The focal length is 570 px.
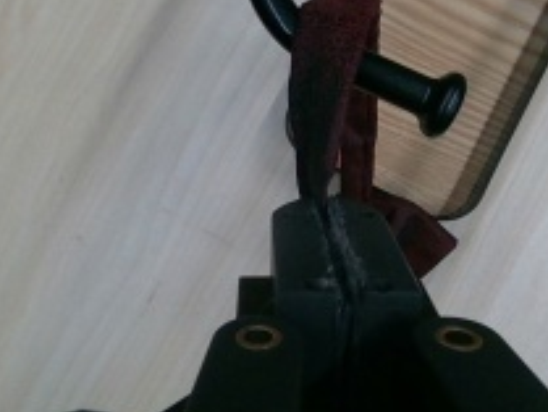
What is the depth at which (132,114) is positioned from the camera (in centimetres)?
31.1

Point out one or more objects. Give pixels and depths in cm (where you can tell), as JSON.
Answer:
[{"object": "strap", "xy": [326, 80]}, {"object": "black peg", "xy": [412, 90], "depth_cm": 9.0}]

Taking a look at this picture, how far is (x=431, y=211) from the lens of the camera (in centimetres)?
28.3

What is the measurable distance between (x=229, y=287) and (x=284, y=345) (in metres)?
0.23

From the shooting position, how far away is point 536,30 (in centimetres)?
28.0

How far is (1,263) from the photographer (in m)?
0.32

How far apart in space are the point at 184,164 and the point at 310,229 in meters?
0.21

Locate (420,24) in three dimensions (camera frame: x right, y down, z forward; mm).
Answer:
(74, -91, 286)

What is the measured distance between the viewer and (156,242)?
0.31 metres

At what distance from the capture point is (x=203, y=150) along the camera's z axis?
306 millimetres

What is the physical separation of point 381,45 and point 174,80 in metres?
0.11

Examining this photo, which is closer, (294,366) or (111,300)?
(294,366)

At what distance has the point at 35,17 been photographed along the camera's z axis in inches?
12.58

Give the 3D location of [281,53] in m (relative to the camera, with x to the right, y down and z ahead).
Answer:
(0.004, -0.081, 0.303)

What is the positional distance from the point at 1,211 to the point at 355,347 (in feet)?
0.95

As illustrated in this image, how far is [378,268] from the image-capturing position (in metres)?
0.09

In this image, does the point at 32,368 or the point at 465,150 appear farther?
the point at 32,368

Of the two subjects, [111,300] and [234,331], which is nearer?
[234,331]
